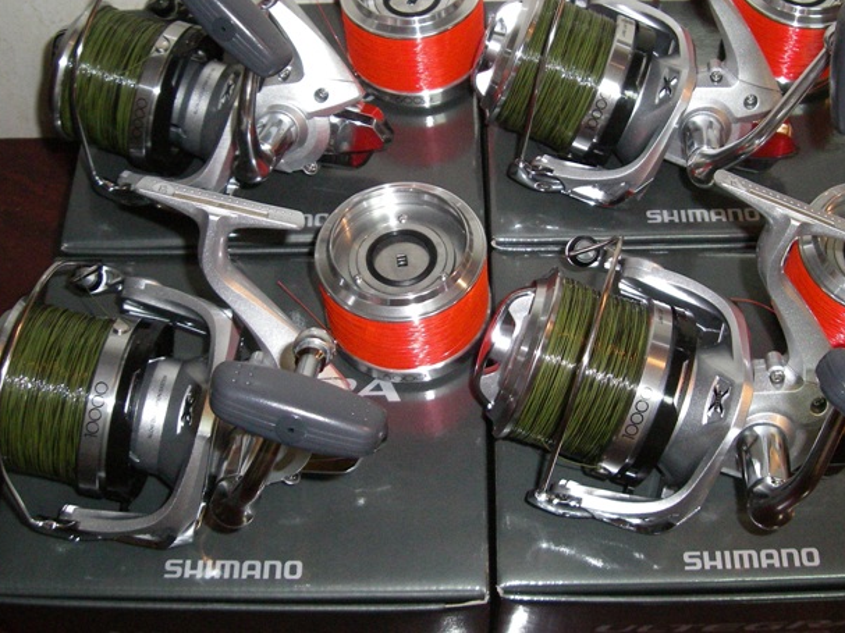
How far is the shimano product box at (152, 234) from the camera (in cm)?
67.7
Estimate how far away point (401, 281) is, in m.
0.51
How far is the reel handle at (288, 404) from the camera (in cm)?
37.7
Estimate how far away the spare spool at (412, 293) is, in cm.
53.3
